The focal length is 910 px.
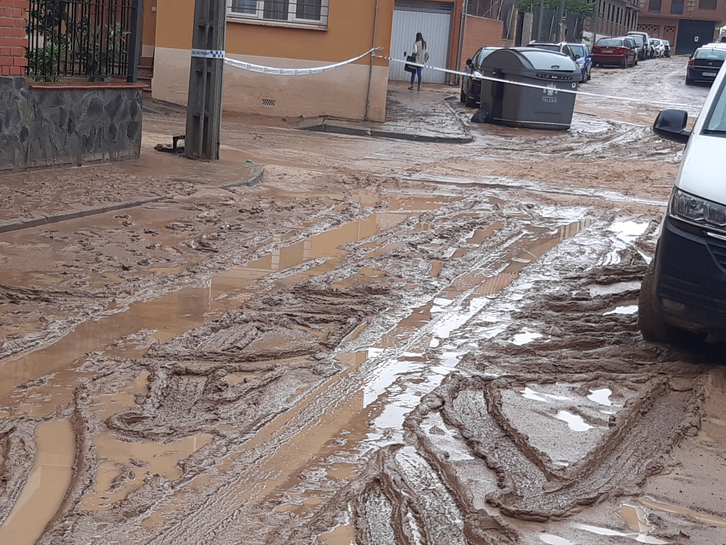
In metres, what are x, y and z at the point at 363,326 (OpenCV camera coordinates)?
(0.00, 0.34, 5.81)

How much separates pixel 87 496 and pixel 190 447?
0.59 meters

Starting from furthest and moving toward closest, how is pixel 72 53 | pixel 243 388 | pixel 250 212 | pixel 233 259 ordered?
pixel 72 53 → pixel 250 212 → pixel 233 259 → pixel 243 388

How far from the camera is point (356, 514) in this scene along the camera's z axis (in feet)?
11.1

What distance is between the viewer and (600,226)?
1031 centimetres

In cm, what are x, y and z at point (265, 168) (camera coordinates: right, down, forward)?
(-137, -146, 1281)

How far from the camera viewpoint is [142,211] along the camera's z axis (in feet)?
29.5

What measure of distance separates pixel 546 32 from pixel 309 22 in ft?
122

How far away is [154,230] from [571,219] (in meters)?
5.06

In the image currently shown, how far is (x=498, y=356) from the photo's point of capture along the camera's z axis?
5.36 metres

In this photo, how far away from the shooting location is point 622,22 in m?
79.9

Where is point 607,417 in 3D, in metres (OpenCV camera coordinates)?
(1.22, 0.72, 4.54)

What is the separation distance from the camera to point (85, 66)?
457 inches

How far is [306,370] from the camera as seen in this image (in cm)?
493

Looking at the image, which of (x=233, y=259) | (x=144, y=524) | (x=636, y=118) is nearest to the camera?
(x=144, y=524)

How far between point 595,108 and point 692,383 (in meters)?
23.9

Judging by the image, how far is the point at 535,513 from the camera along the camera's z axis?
11.3 feet

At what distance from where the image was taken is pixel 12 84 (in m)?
9.98

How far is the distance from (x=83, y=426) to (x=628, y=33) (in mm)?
62384

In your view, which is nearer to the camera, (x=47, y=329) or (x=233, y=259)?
(x=47, y=329)

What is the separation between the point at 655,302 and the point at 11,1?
7.87 m

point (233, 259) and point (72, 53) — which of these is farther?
point (72, 53)

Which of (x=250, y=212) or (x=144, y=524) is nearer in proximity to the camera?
(x=144, y=524)
